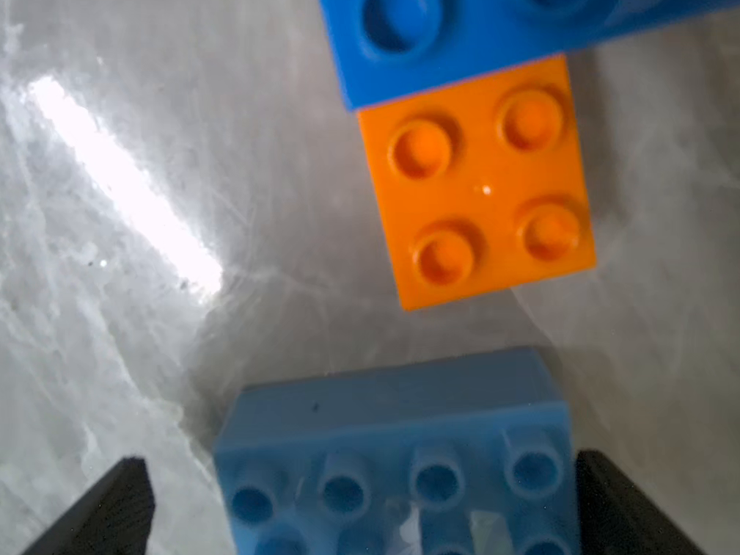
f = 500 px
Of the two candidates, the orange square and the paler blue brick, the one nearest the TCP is the paler blue brick.
